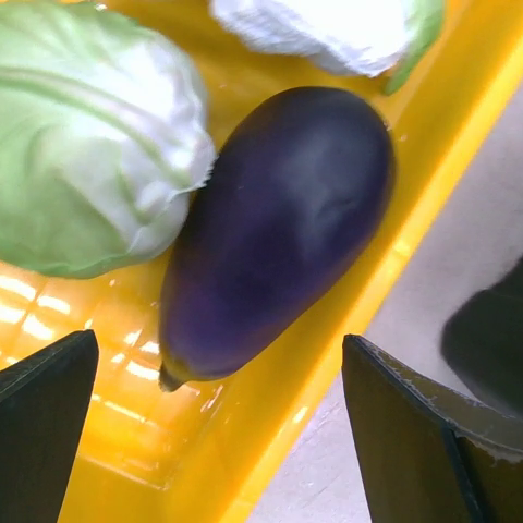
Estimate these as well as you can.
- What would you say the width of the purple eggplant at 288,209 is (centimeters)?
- 6.1 cm
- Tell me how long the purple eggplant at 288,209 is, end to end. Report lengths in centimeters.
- Looks like 14.9 cm.
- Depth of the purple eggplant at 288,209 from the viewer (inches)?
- Close to 6.3 in.
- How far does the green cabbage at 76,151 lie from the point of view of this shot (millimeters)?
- 145 mm.
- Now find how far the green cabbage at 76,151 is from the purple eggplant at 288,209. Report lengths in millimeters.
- About 70 mm apart.
